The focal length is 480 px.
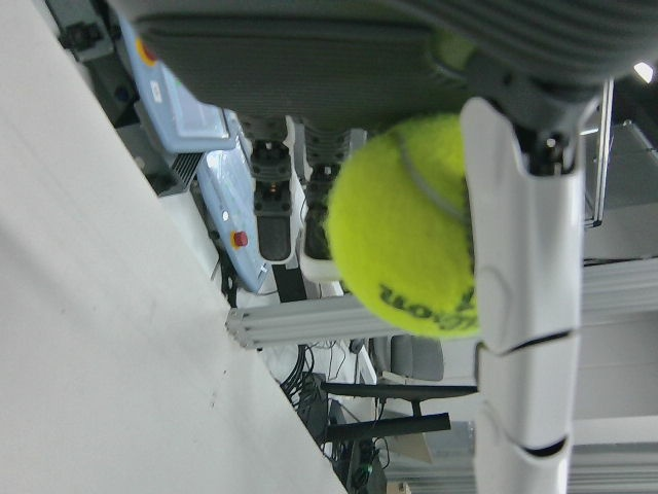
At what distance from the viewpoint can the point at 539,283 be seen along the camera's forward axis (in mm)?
77

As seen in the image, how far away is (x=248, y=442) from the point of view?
2.130ft

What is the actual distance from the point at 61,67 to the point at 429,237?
437mm

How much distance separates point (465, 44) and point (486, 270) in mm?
37

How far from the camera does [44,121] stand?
0.391 metres

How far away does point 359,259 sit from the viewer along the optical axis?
0.367 ft

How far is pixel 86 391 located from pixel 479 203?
1.345 feet

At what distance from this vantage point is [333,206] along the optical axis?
0.379 feet

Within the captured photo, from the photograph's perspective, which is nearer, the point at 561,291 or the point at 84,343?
the point at 561,291

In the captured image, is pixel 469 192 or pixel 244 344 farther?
pixel 244 344

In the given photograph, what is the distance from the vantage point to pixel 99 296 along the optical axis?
42.2cm

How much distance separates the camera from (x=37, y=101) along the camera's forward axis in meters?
0.387

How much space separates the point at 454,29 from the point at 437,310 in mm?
62

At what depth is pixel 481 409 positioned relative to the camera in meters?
0.098

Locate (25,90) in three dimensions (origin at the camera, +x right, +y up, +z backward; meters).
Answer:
(-0.243, 0.123, -0.377)

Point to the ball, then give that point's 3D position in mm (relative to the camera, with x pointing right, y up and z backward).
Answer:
[411, 242], at (17, 1, -100)

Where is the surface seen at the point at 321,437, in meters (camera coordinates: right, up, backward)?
(-0.018, -0.375, -0.924)

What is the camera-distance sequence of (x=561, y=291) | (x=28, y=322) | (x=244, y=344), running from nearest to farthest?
(x=561, y=291) < (x=28, y=322) < (x=244, y=344)
